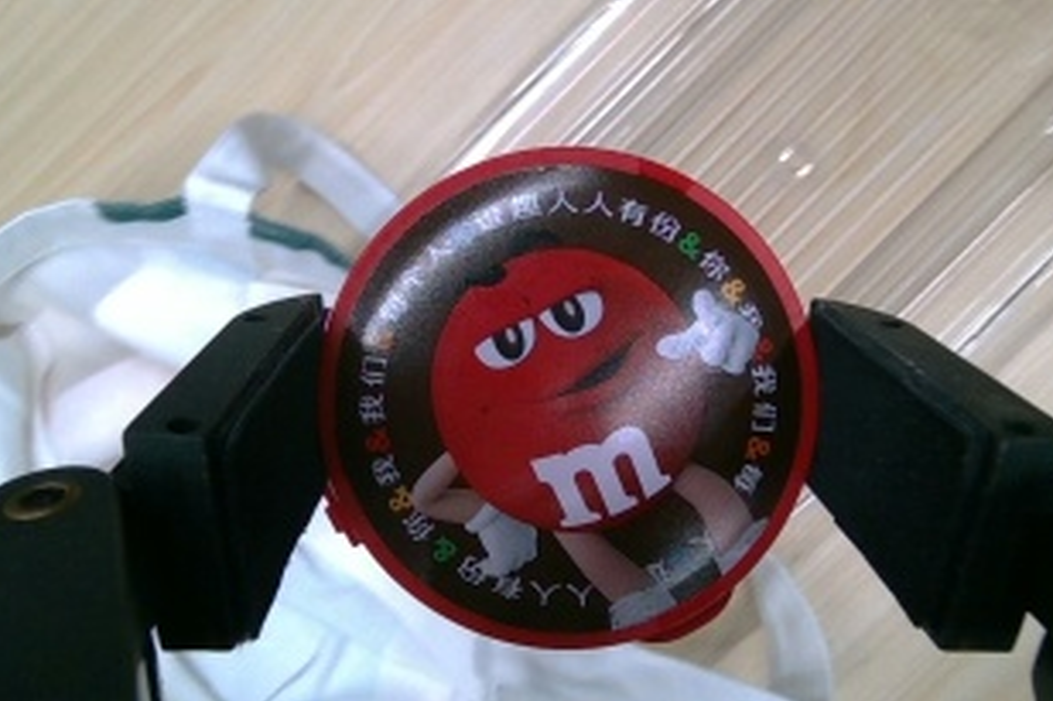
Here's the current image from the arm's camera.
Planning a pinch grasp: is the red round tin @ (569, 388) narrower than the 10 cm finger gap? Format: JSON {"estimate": true}
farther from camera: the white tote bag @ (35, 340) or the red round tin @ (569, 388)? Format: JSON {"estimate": "white tote bag"}
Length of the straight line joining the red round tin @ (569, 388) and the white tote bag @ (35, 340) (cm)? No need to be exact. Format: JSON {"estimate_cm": 32}
